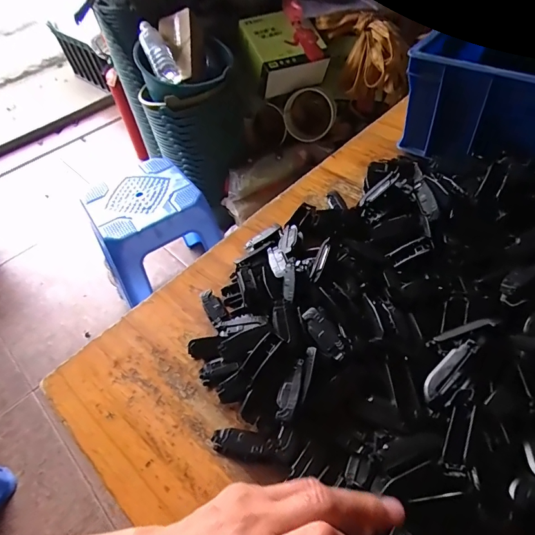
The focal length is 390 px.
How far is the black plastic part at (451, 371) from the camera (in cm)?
27.6
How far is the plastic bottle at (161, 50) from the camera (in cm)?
113.9
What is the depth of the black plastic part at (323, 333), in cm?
31.0
